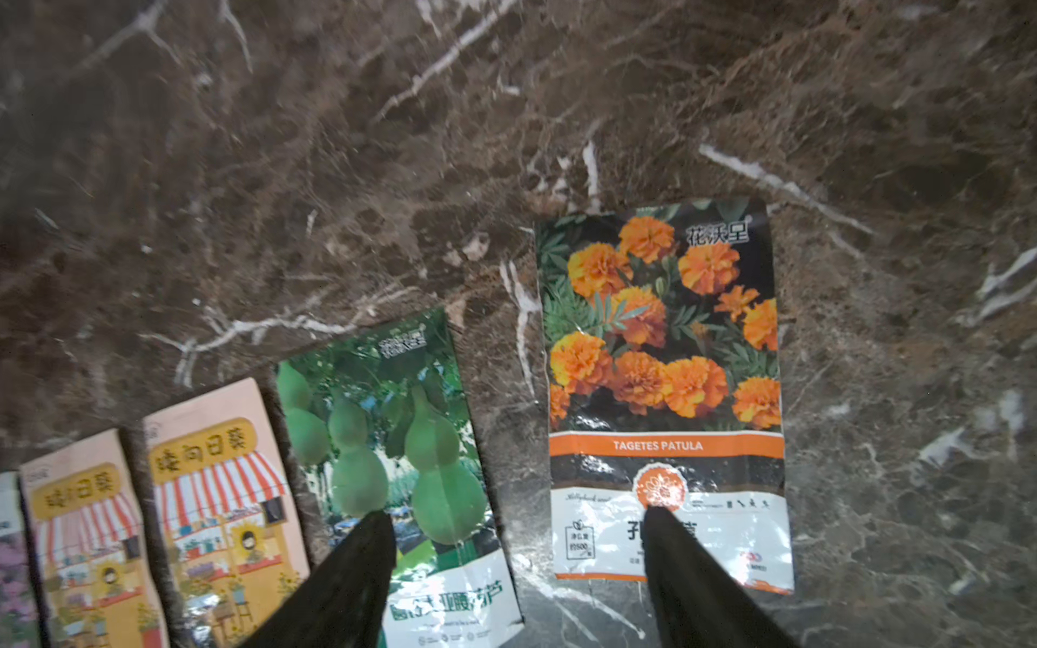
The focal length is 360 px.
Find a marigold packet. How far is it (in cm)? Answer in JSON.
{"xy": [657, 279], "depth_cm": 18.0}
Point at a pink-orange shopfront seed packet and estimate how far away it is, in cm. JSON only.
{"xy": [228, 518], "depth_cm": 23.5}
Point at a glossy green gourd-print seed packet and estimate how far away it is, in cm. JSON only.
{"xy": [372, 395], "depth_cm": 21.3}
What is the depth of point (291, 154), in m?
0.230
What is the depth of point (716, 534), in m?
0.175
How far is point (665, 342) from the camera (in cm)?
18.2
